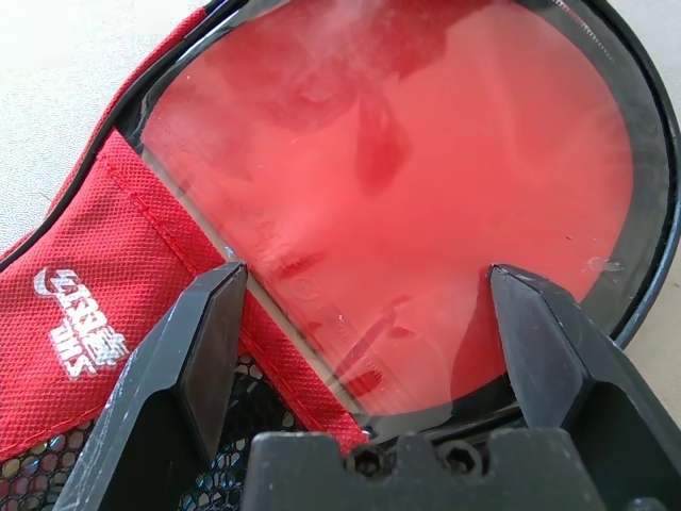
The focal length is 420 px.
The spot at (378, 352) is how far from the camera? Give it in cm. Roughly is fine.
Roughly 12 centimeters
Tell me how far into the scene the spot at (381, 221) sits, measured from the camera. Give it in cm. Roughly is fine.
Roughly 14 centimeters
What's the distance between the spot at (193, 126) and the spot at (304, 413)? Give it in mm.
Roughly 103 millimeters
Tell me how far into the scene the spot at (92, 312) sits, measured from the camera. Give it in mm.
Roughly 120 millimeters
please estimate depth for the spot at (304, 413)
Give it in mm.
Roughly 116 millimeters
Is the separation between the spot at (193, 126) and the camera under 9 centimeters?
No
